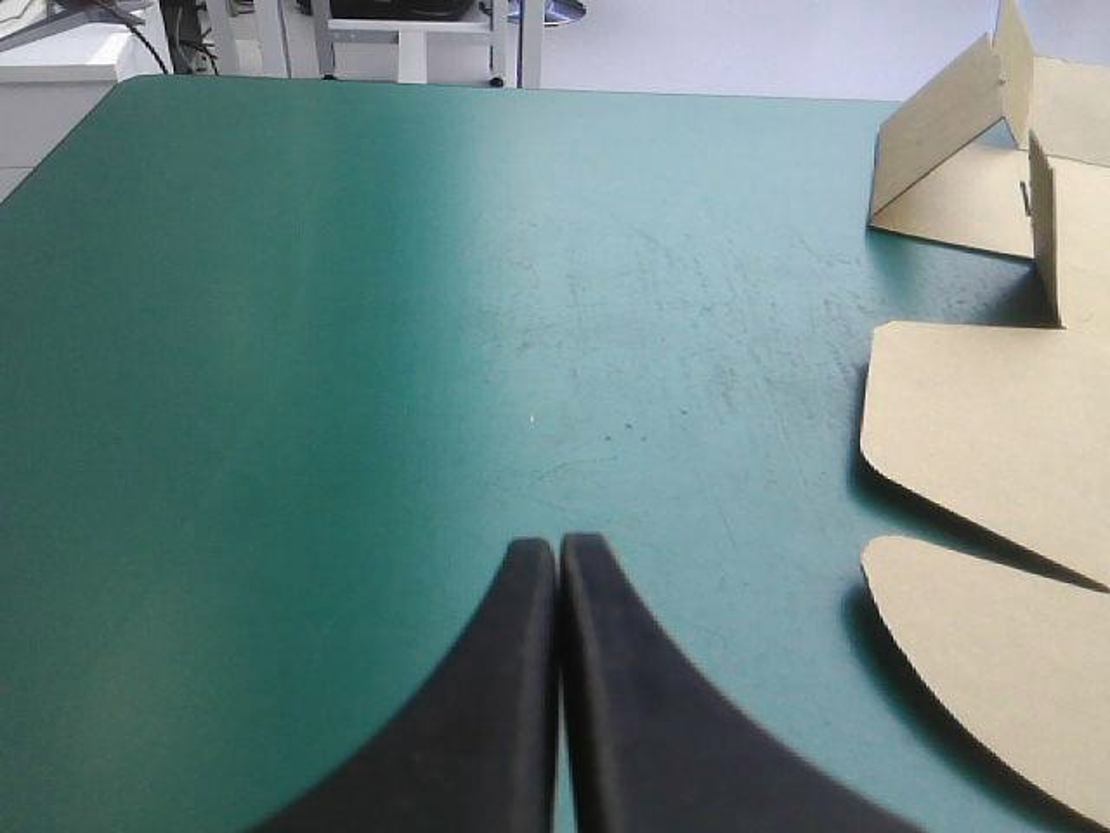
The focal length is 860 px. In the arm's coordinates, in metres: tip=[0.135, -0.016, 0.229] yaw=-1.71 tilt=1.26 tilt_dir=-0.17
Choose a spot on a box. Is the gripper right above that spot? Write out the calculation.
Box: pixel (989, 436)
Where the gripper would land: below the picture
Offset right in the picture ≈ 0.229 m
Offset up in the picture ≈ 0.229 m
Picture right, in the arm's axes = (cos(yaw), sin(yaw)) = (cos(-1.71), sin(-1.71)) = (-0.139, -0.990)
Picture up, in the arm's axes = (-sin(yaw), cos(yaw)) = (0.990, -0.139)
Move = offset right × picture right + offset up × picture up = 0.229 × (-0.139, -0.990) + 0.229 × (0.990, -0.139) = (0.195, -0.259) m
Goal = tip + move = (0.135, -0.016) + (0.195, -0.259) = (0.330, -0.275) m
Length of the move = √(0.195² + (-0.259)²) = 0.324 m
Lined up (within 0.02 m)? 0.324 ≥ 0.02, so no
